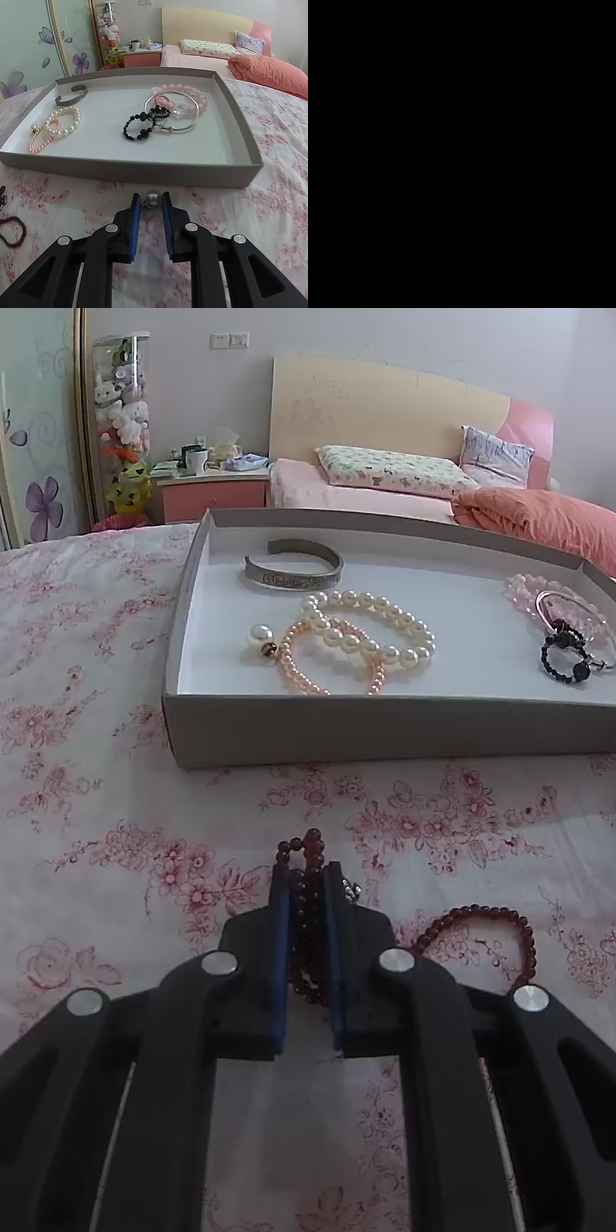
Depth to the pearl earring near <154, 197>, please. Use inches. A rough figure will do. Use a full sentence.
The distance between the lens and the pearl earring near <154, 197> is 5 inches.

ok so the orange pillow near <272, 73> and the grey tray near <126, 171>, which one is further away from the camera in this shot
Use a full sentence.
Looking at the orange pillow near <272, 73> and the grey tray near <126, 171>, the one further back is the orange pillow.

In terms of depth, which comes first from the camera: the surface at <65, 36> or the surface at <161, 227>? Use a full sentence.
Comparing the surface at <65, 36> with the surface at <161, 227>, the nearer to the camera is the surface at <161, 227>.

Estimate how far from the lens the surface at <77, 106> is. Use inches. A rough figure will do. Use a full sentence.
From where the picture was taken, the surface at <77, 106> is about 9 inches away.

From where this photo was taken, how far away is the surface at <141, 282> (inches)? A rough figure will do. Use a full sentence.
The camera is separated from the surface at <141, 282> by 3 inches.

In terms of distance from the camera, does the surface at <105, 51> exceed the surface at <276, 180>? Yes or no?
yes

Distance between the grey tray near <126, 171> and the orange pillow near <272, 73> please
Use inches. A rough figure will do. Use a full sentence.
As the crow flies, the grey tray near <126, 171> to the orange pillow near <272, 73> is 45 inches.

